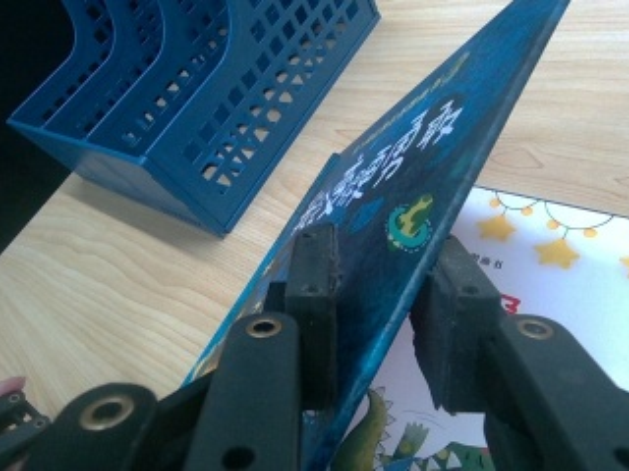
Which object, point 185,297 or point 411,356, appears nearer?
point 411,356

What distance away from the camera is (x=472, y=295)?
7.2 cm

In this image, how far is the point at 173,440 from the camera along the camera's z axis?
6.5cm

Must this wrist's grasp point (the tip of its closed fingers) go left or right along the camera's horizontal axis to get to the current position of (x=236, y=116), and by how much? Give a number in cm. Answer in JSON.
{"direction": "left", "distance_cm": 7.0}

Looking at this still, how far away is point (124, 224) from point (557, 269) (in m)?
0.353

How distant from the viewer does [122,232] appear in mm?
394

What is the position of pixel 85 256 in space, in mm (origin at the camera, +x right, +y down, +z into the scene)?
(-208, 19, 401)

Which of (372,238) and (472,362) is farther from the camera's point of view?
(372,238)

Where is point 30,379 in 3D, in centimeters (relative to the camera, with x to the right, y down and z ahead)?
(-22.0, 11.3, 34.2)

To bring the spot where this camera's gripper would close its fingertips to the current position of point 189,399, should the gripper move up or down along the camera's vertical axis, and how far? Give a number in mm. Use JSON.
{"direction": "down", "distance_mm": 19}

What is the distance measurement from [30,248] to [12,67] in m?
0.793

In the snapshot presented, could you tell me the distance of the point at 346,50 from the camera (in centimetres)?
38.0

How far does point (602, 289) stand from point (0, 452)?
0.317 metres

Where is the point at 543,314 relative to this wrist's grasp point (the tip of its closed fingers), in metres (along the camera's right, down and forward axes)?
(0.097, 0.032, 0.090)

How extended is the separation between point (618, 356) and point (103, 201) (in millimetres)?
441

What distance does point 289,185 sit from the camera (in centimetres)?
33.1

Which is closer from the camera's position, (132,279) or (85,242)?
(132,279)

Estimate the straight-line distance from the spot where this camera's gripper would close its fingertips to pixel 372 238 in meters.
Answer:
0.018

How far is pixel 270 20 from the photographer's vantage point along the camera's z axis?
12.39 inches

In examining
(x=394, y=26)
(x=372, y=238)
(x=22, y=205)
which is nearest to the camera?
(x=372, y=238)

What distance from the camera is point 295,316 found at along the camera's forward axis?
0.077 metres

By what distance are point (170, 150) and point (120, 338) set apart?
14.7 cm

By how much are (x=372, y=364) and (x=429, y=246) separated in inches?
1.01

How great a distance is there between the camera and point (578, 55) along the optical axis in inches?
10.87

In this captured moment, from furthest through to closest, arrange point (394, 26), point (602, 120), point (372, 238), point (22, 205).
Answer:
point (22, 205)
point (394, 26)
point (602, 120)
point (372, 238)

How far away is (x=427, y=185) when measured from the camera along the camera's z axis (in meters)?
0.109

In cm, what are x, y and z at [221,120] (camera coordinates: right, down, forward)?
(-6.5, -8.1, 30.6)
